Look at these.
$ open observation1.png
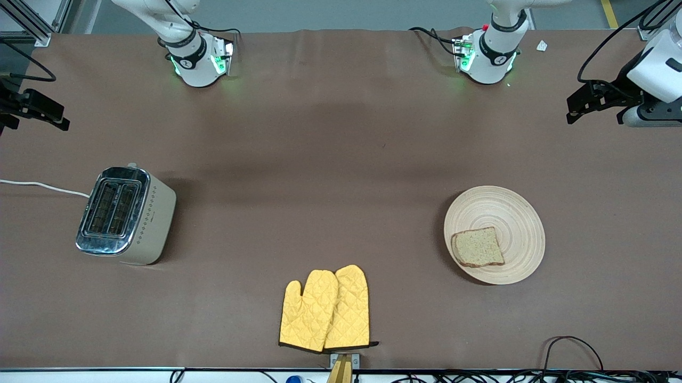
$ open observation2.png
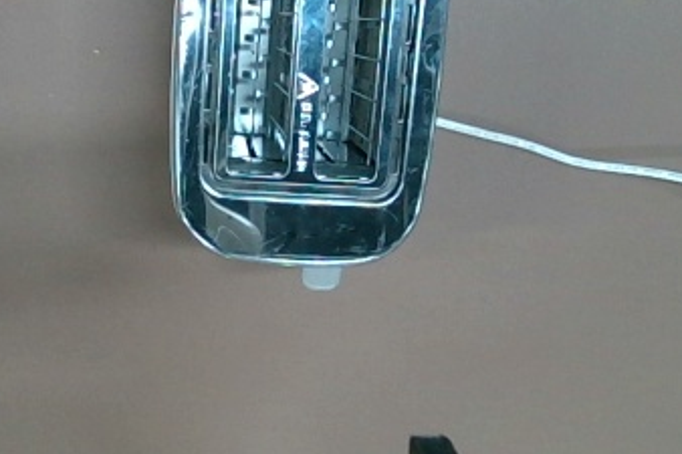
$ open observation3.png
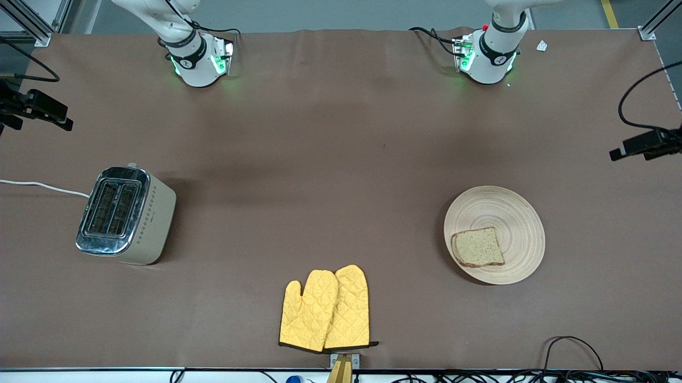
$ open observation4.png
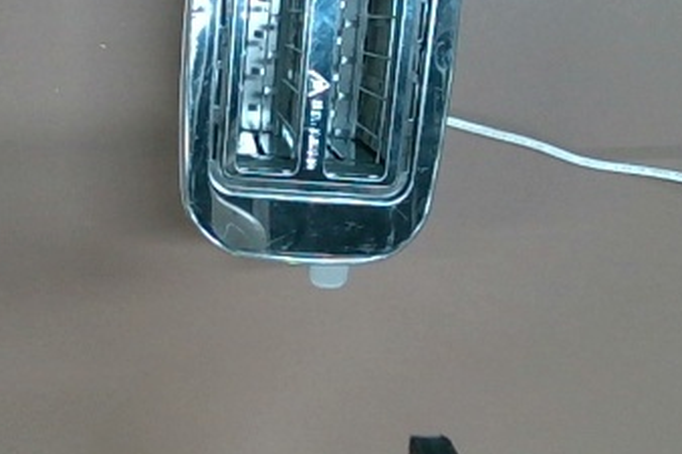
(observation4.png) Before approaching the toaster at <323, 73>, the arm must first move 7 cm to the right and 8 cm up.
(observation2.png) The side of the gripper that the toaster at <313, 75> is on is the right.
